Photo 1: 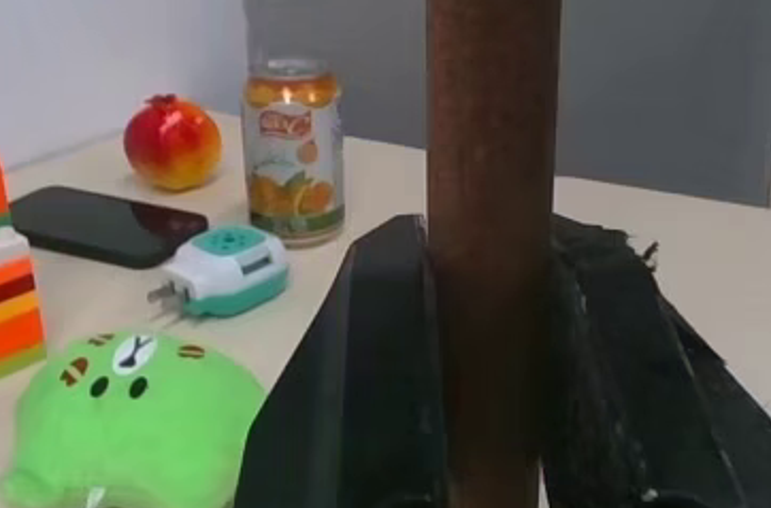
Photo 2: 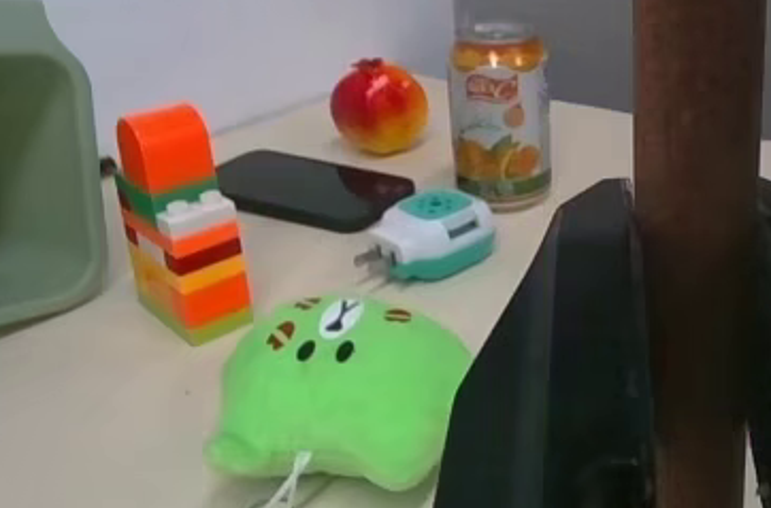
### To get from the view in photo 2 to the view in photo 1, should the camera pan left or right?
right

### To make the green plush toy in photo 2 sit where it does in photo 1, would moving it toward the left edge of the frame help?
yes

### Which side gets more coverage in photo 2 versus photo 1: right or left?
left

